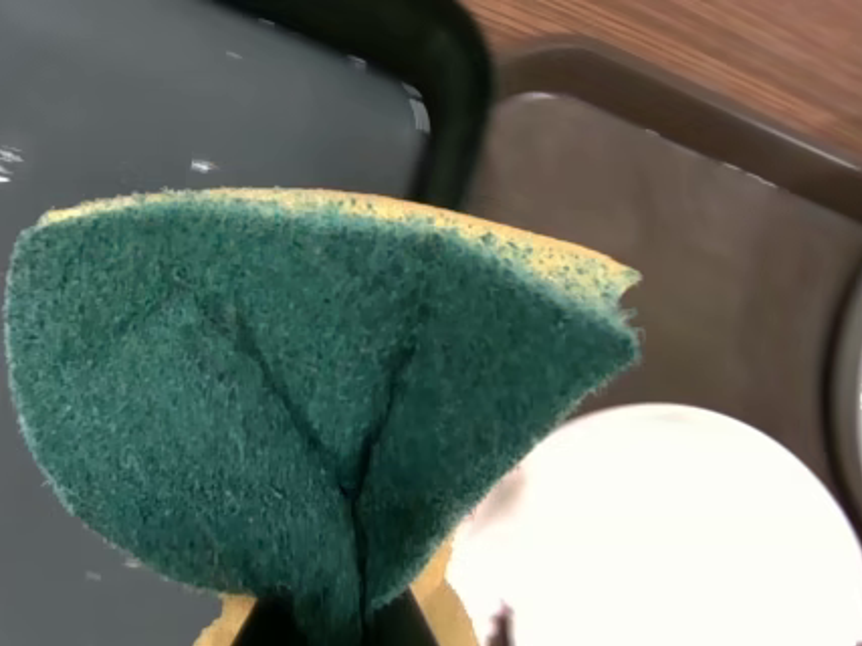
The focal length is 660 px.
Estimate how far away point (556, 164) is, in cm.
23.2
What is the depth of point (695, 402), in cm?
24.3
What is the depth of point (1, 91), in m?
0.188
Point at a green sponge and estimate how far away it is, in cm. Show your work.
Location: (301, 356)
Endpoints: (135, 554), (398, 203)
Apparent span = √((398 - 135)² + (554 - 203)²) = 439 px
Actual span ≈ 5.2 cm
Depth = focal length · actual span / apparent span = 660 · 5.2 / 439 = 7.8 cm
